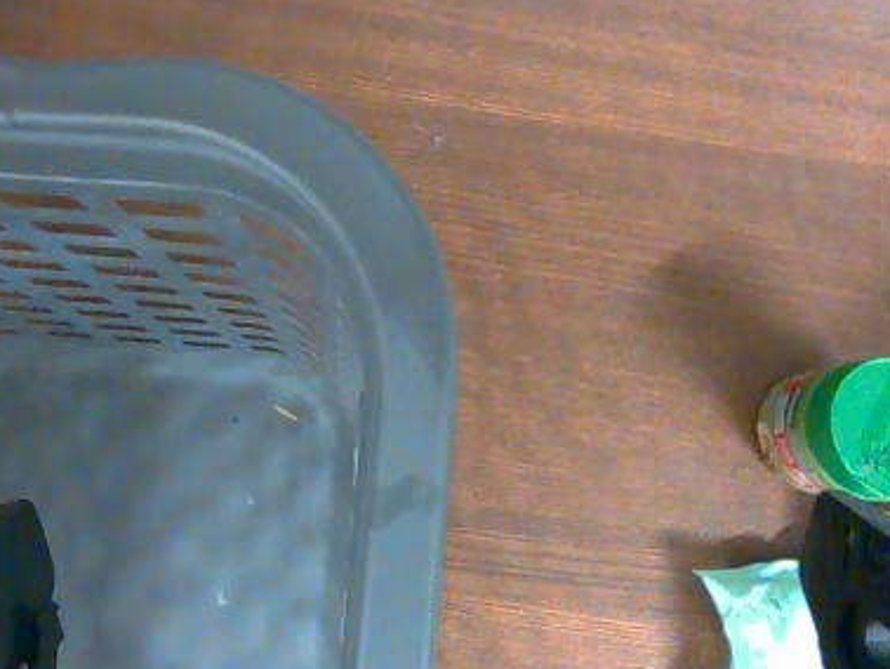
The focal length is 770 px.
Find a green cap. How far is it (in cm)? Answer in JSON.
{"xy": [886, 420], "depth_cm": 35.4}
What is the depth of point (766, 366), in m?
0.45
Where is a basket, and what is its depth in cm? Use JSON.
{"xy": [64, 288], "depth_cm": 30.6}
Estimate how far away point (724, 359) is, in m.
0.45
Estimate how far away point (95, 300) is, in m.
0.33
